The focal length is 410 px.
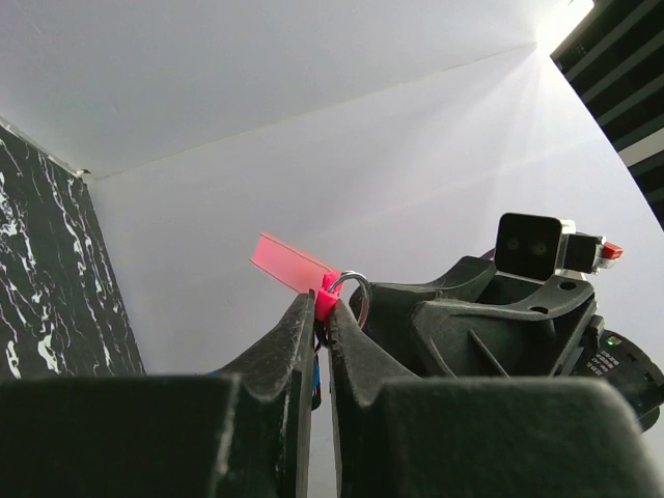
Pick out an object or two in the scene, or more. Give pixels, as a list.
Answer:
- keyring (293, 265)

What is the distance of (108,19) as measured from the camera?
458 millimetres

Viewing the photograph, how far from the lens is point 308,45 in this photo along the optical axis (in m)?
0.630

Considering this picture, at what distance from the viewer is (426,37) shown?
0.720 m

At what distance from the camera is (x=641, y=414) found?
253 millimetres

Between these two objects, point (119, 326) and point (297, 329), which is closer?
point (297, 329)

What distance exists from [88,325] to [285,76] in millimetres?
483

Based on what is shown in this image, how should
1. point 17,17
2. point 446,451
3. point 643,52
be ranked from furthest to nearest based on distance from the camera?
point 643,52 → point 17,17 → point 446,451

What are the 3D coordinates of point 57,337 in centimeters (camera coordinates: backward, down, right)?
(-43.9, 9.4, -29.1)

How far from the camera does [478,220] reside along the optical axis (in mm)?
771

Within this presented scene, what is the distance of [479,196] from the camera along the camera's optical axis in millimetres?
781

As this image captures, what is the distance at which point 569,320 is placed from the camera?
0.204 meters

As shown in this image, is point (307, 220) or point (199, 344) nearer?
point (199, 344)

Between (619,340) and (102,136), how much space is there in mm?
712

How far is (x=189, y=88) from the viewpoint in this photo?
24.45 inches

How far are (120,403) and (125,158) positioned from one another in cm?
79.1

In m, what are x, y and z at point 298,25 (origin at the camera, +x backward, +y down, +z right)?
(-0.585, -0.328, -0.038)

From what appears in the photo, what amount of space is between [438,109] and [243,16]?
0.442 meters
